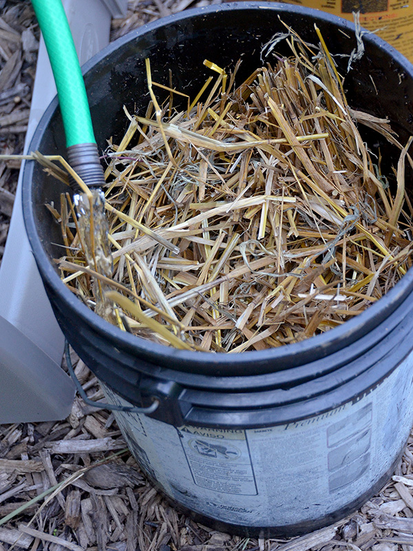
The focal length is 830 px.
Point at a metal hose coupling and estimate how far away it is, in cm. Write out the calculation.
Location: (86, 164)
Edges: (77, 144), (96, 187)
Span in the image = sqrt((96 - 77)^2 + (187 - 144)^2) = 47 px
Actual span ≈ 3.7 cm
Distance = focal length * actual span / span in the image = 830 * 3.7 / 47 = 65.3 cm
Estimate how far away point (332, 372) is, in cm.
54.6
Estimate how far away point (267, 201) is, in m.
0.691
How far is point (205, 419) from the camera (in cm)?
54.9
